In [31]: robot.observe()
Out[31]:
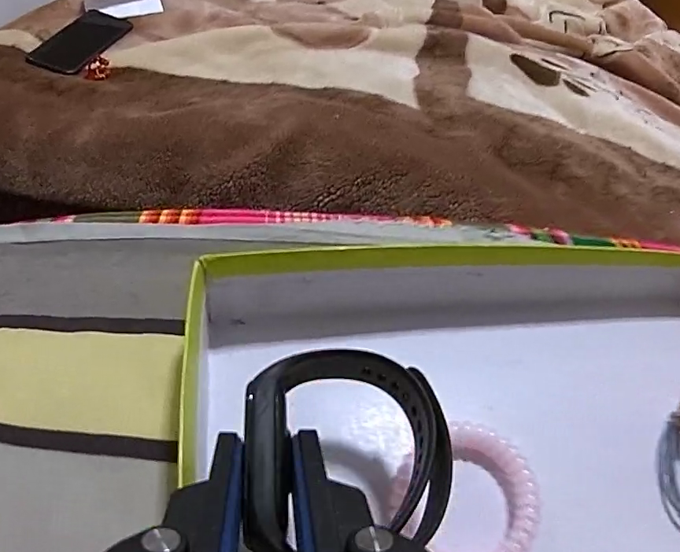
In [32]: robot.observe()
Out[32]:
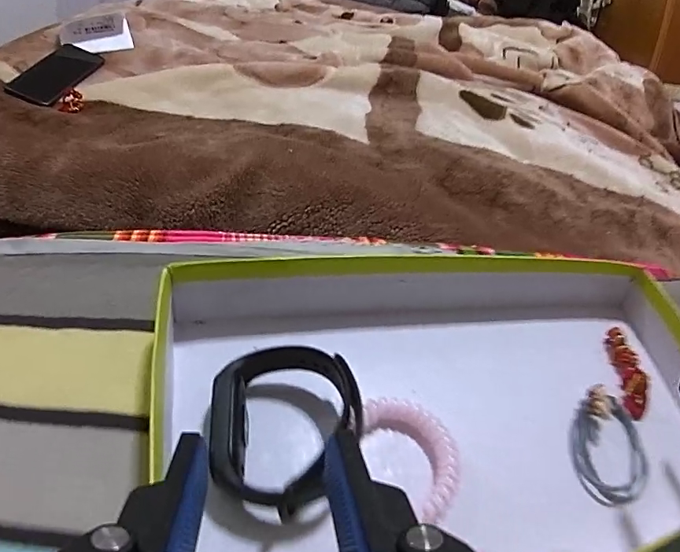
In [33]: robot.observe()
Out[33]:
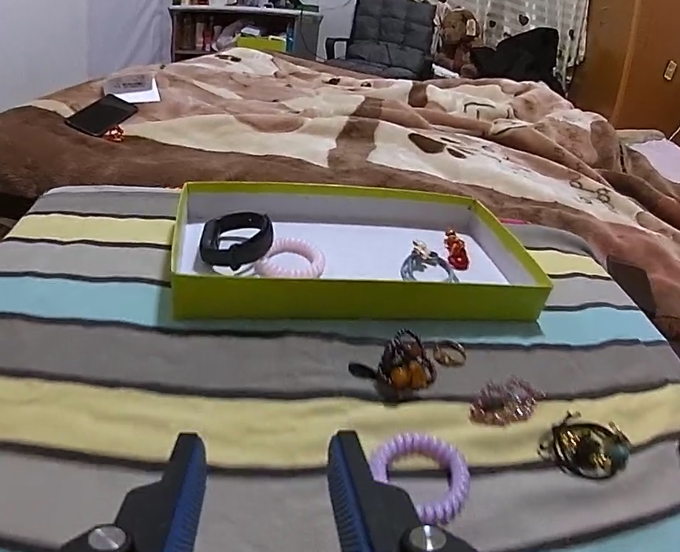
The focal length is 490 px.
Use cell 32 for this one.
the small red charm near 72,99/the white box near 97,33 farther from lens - The white box.
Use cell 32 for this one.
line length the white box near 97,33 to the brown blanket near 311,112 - 15.6 inches.
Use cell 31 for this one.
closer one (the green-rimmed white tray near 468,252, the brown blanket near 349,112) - The green-rimmed white tray.
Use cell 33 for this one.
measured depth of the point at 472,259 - 16.7 inches.
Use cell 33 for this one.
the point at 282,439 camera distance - 8.8 inches.
